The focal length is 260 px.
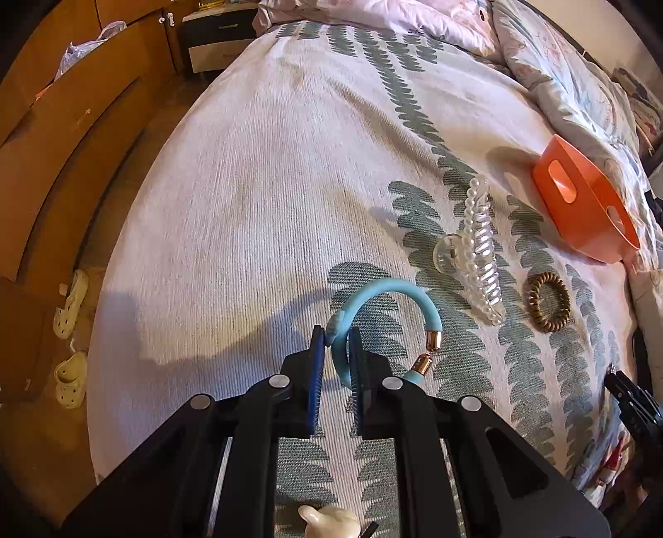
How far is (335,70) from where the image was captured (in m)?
0.28

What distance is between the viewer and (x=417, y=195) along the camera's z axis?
21.2cm

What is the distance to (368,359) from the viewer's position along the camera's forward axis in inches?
3.56

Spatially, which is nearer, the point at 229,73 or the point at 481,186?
the point at 481,186

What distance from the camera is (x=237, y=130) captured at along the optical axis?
21.6 cm

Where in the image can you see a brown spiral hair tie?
(548, 301)

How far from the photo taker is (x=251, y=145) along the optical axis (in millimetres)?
206

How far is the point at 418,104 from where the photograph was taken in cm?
28.3

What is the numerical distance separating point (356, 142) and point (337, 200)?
7.8 cm

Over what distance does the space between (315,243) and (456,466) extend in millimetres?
152

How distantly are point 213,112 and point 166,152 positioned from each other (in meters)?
0.07

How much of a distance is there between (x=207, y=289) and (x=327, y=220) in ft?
0.32

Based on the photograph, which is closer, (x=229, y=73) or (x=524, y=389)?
(x=524, y=389)

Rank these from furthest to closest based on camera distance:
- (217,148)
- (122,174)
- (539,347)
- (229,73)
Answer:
(122,174)
(229,73)
(217,148)
(539,347)

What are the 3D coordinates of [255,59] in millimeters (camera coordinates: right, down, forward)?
(-132, -358, 312)

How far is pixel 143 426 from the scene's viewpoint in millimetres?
112

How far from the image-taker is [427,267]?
18.5cm

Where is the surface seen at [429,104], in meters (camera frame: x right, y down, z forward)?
(0.135, -0.231, 0.286)

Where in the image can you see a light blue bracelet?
(385,289)
